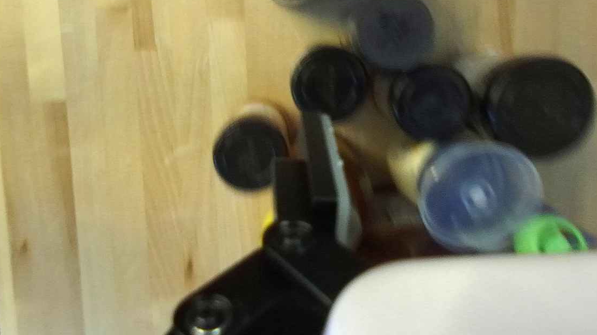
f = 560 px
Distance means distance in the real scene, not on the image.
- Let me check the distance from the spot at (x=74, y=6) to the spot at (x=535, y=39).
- roughly 13.5 inches
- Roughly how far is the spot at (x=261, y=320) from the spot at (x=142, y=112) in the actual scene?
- roughly 13.6 inches
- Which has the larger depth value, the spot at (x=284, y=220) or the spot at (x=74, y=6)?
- the spot at (x=74, y=6)
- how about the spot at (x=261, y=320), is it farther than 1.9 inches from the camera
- yes
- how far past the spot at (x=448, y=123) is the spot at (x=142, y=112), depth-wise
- roughly 4.2 inches
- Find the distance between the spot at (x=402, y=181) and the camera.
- roughly 14.0 inches
